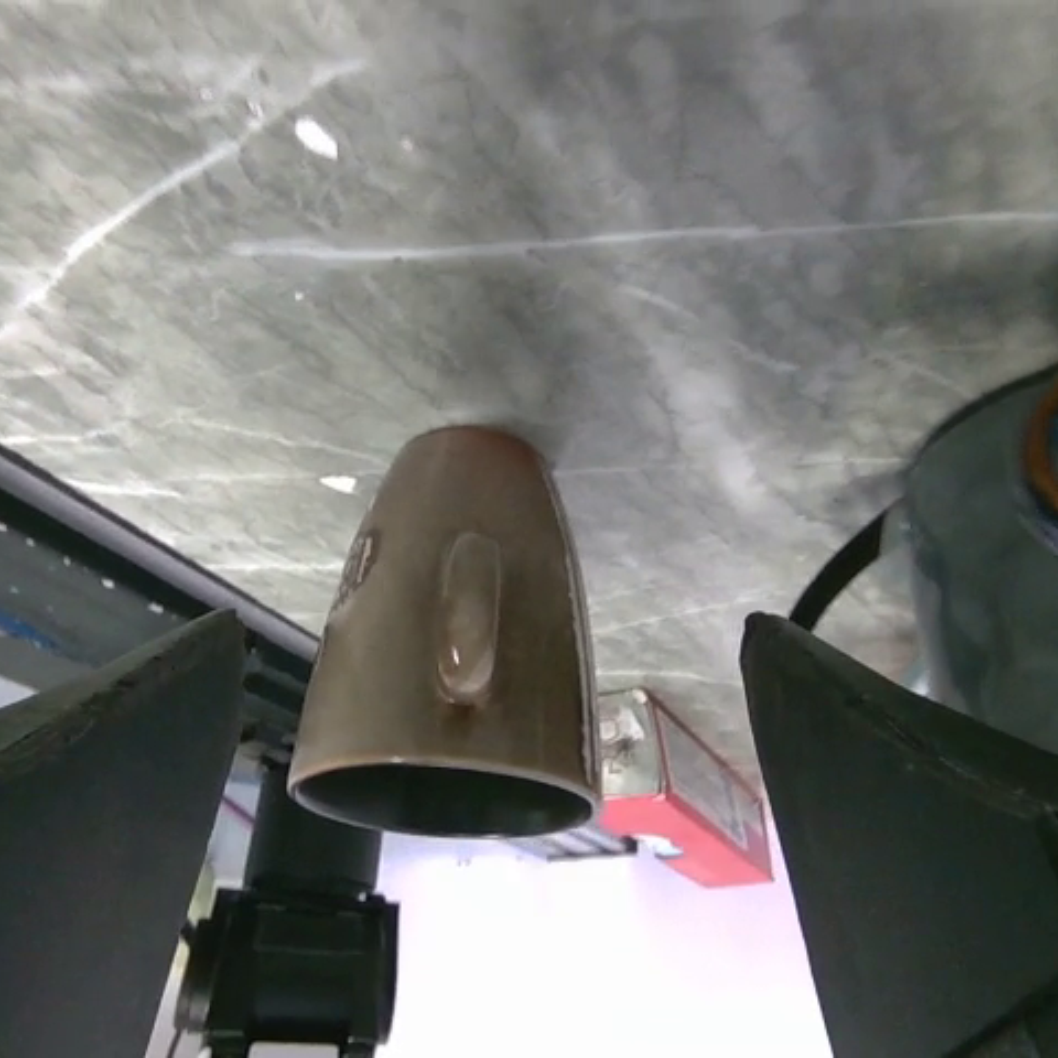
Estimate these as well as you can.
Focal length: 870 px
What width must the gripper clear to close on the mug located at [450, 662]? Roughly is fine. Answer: 0.06 metres
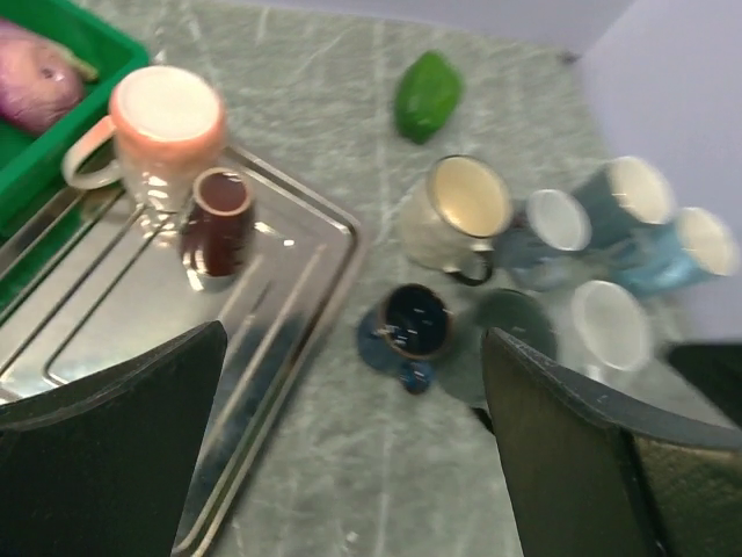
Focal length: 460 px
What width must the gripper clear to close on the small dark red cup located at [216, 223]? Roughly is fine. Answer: 0.05 metres
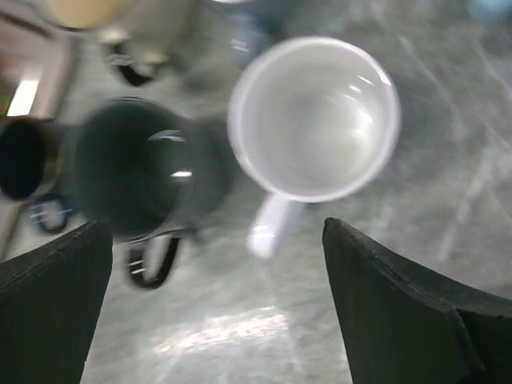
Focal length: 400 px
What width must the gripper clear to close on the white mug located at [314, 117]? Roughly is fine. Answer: 0.09 metres
